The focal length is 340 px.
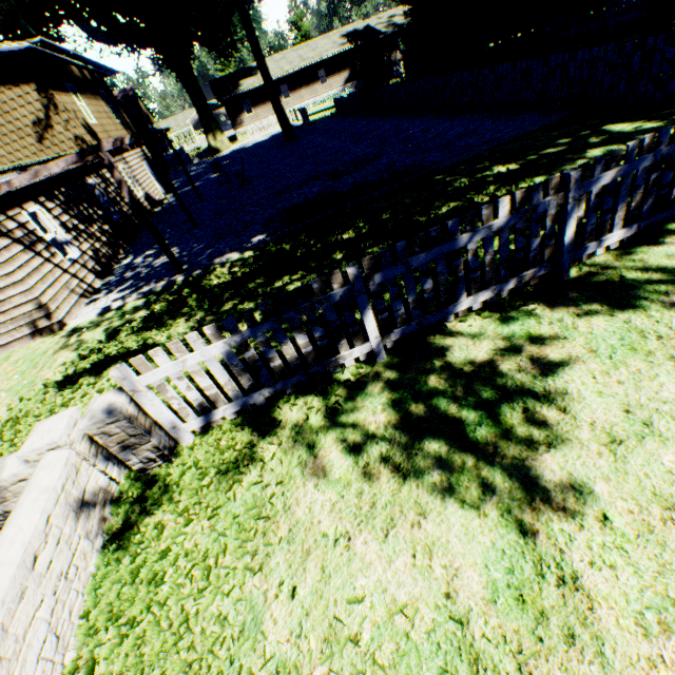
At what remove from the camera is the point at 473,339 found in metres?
3.92

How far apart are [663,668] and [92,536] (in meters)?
4.33

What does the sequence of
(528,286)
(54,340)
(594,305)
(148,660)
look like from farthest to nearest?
1. (54,340)
2. (528,286)
3. (594,305)
4. (148,660)

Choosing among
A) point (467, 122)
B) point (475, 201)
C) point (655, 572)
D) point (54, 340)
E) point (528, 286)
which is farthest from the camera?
point (467, 122)

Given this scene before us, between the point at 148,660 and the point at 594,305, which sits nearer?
the point at 148,660

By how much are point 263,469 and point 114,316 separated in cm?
690

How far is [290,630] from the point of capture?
235 centimetres

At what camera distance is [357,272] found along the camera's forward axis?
3383mm

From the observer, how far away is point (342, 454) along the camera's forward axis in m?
3.30

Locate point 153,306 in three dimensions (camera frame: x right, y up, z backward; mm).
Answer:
(-4273, 722, -7836)

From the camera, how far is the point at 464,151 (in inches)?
377

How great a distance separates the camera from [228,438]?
3834mm

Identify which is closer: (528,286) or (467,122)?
(528,286)

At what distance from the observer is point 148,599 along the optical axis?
9.23ft

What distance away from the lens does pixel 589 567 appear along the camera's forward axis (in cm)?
212

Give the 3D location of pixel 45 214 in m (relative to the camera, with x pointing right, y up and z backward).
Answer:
(-8.43, 3.55, -9.76)

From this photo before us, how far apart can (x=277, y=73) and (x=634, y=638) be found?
5116 cm

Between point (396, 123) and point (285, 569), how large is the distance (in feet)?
61.4

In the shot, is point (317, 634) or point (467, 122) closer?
point (317, 634)

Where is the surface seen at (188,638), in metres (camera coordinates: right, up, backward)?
(-1.11, -2.24, -2.51)

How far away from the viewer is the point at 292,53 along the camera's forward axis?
42594mm

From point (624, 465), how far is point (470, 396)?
4.02ft

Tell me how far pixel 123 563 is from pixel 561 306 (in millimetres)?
5234
